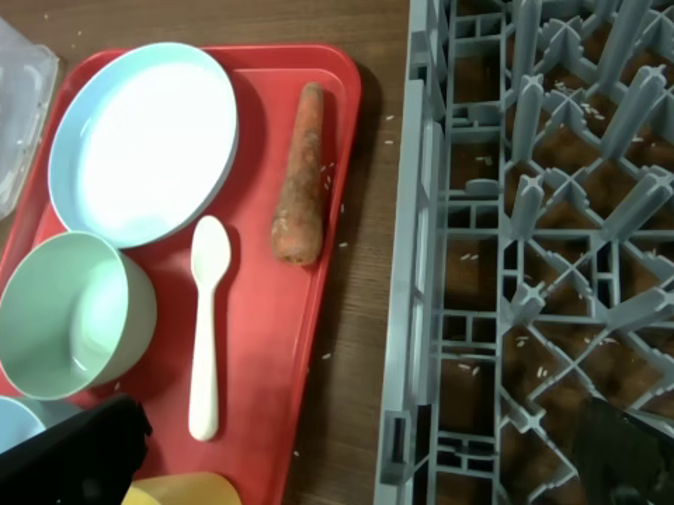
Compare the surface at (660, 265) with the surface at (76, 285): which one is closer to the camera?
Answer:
surface at (660, 265)
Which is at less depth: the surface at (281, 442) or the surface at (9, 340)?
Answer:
surface at (281, 442)
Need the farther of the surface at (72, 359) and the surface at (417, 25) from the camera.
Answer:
surface at (72, 359)
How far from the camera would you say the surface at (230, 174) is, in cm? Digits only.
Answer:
36.7
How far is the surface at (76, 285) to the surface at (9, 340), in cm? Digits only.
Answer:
5.9
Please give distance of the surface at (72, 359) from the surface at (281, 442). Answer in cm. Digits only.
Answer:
19.2
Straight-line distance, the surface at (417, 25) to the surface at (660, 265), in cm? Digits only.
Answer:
18.3
